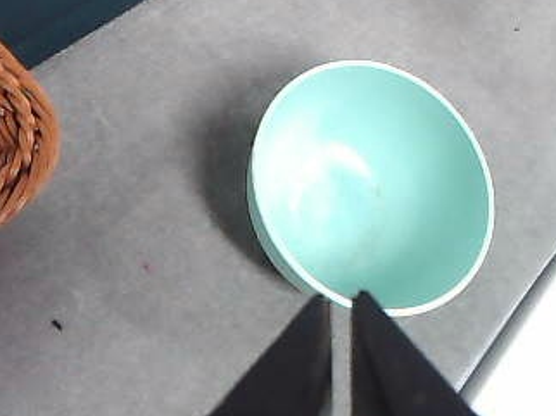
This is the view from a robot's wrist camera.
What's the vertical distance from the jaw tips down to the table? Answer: roughly 23.7 cm
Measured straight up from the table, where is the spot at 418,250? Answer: roughly 2.1 cm
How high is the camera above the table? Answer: roughly 35.1 cm
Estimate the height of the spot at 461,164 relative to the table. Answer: roughly 4.4 cm
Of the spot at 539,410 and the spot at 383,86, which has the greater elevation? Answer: the spot at 383,86
